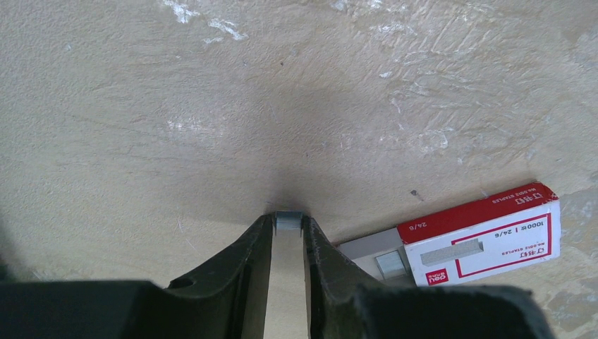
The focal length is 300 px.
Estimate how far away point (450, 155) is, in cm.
13.2
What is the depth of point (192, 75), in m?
0.114
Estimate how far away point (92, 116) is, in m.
0.123
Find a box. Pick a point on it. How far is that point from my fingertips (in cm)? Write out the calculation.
Where the fingertips would meet: pixel (287, 222), depth ≈ 14.8 cm
Box: pixel (493, 236), depth ≈ 13.5 cm
Forward = object depth - fingertip depth = 13.5 - 14.8 = -1.3 cm
Right of the fingertips ≈ 9.3 cm
Down from the fingertips ≈ 0.5 cm
Straight-line distance = √(forward² + right² + down²) = √((-1.3)² + 9.3² + 0.5²) = 9.4 cm
